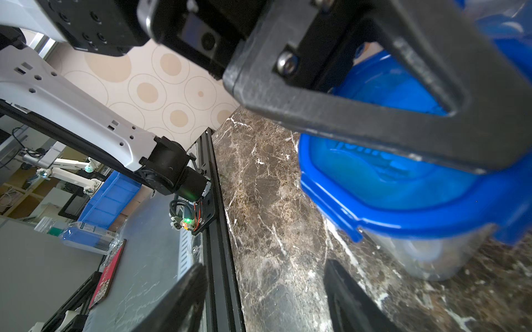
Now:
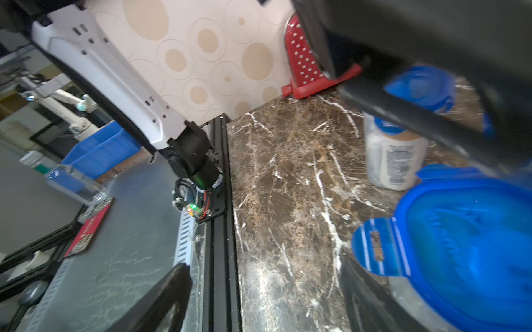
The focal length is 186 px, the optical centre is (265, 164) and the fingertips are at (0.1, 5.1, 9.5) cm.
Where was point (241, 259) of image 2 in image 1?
[236, 255]
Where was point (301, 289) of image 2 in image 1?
[296, 264]
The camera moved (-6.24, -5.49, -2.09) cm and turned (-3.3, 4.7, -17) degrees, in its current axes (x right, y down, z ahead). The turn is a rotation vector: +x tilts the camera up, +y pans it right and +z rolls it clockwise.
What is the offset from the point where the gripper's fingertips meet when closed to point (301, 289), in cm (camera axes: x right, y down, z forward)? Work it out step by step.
In image 1: (296, 264)
Lens distortion: small
Corrected for the turn = (296, 264) rotated by (3.3, -4.7, 17) degrees = (252, 253)
Shift in x = 252 - 301 = -49 px
Pixels from centre = 252 - 265 = -13 px
Depth = (focal length * move right - pixels from centre * move ahead) / shift = (186 * (-6.24) - (-13) * (-2.09)) / (-49) = (-1160.64 - 27.17) / (-49) = -1187.81 / (-49) = 24.2 cm
Right of the camera: about 4.8 cm
Down from the camera: about 15.1 cm
From the fingertips = (right, down, depth) - fingertips = (4.8, 15.1, 24.2) - (0.1, 5.1, 9.5) = (4.7, 10.0, 14.7) cm
Between the fingers? no
